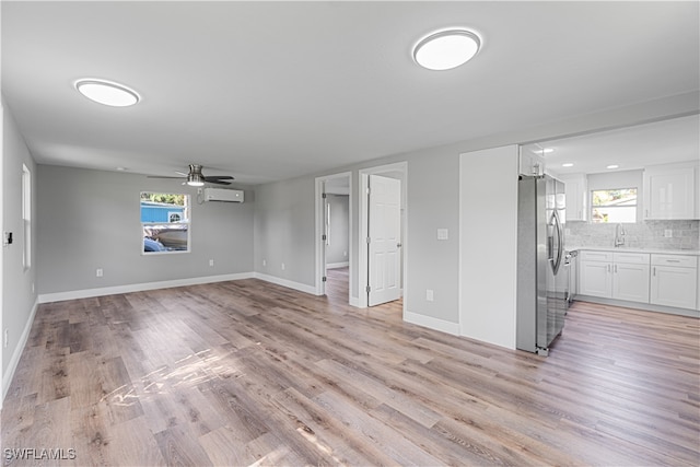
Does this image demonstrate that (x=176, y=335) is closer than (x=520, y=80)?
No

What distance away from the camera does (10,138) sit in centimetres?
273

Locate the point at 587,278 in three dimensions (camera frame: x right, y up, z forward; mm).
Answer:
(4110, -775, 5332)

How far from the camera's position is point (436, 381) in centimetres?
263

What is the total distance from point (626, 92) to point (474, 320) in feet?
8.29

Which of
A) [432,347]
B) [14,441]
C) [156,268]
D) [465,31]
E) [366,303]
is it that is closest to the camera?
[465,31]

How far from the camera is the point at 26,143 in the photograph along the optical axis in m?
3.77

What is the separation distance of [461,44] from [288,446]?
2.49 m

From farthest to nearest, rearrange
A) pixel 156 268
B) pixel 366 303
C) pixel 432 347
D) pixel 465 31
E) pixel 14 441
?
pixel 156 268, pixel 366 303, pixel 432 347, pixel 14 441, pixel 465 31

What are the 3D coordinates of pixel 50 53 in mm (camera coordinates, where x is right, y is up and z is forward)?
(-1710, 1032, 1765)

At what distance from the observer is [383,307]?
5.04 meters

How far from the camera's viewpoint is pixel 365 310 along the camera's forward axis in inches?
193

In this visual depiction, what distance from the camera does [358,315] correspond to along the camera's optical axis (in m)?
4.60

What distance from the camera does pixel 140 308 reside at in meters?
4.88

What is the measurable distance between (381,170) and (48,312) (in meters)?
5.51

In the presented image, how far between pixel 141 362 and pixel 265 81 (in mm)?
2832

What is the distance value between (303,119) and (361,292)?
302 centimetres

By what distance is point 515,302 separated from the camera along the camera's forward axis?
10.8ft

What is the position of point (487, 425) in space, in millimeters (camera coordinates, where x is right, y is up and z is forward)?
(909, -1274, 2043)

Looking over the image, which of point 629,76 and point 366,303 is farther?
point 366,303

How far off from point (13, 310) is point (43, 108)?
6.13ft

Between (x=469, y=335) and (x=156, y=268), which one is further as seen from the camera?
(x=156, y=268)

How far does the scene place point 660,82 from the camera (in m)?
2.14
